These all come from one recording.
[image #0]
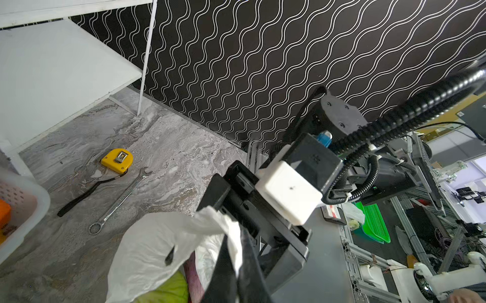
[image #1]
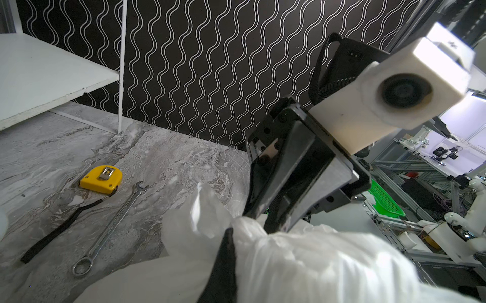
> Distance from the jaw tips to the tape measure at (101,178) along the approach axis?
21.4 centimeters
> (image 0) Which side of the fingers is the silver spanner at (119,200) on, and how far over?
left: 27.9 centimeters
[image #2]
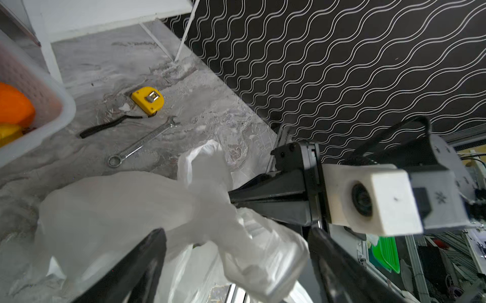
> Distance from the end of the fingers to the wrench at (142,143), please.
34.9 centimeters
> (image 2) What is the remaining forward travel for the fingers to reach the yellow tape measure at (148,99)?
32.8 centimeters
